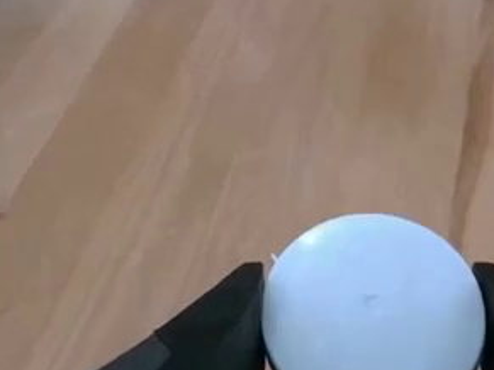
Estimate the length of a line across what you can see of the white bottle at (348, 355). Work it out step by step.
Real size ≈ 3.6 cm
Edges: (269, 355), (479, 355)
Apparent size = 479 - 269 = 210 px
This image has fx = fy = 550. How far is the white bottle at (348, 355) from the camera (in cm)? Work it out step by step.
Depth = focal length * real size / apparent size = 550 * 3.6 / 210 = 9.4 cm
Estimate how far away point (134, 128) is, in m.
0.253
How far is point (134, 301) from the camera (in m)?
0.206
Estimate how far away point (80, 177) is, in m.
0.242
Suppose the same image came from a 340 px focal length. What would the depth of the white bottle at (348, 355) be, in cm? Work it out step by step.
Depth = focal length * real size / apparent size = 340 * 3.6 / 210 = 5.8 cm
